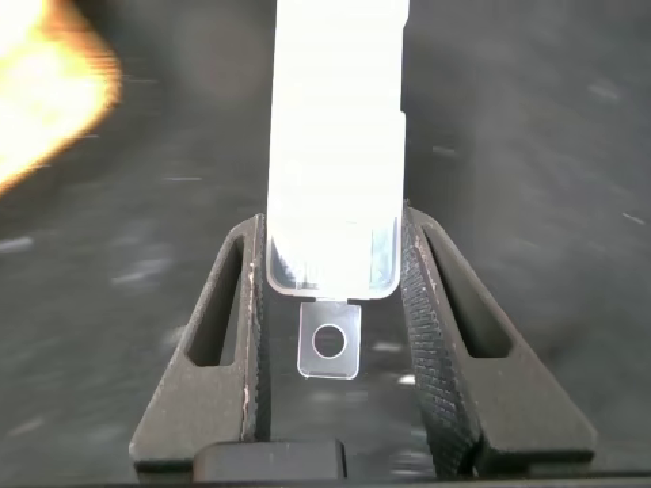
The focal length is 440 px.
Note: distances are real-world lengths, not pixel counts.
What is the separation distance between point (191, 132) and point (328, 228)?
0.420ft

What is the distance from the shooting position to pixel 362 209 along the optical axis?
110 mm

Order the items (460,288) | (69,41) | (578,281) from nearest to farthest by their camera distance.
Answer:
1. (460,288)
2. (69,41)
3. (578,281)

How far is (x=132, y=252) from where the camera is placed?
196mm

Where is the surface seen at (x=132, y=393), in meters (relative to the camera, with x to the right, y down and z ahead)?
(-0.084, 0.065, 0.185)

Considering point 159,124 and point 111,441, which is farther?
point 159,124

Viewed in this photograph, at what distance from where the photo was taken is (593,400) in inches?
7.79

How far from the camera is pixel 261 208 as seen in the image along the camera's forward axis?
0.667 ft

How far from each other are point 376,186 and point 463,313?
1.49 inches

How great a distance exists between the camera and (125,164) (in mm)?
203

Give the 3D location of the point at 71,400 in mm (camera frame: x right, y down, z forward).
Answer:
(-111, 68, 183)

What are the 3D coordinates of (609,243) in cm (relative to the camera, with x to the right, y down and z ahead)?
(13.1, 0.0, 21.1)

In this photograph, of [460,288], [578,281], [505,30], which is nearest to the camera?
[460,288]

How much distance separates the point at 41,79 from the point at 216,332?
5.89 inches

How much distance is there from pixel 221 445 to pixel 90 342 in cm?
15.5

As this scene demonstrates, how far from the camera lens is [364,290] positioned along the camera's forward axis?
0.111 m

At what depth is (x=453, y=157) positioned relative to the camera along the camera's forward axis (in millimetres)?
214

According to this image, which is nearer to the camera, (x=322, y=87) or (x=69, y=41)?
(x=322, y=87)

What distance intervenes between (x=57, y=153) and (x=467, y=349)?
0.204 m

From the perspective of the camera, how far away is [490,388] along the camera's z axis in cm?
7.5

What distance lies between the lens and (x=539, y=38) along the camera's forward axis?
8.96 inches

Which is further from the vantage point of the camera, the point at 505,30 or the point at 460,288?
the point at 505,30

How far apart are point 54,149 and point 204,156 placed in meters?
0.073
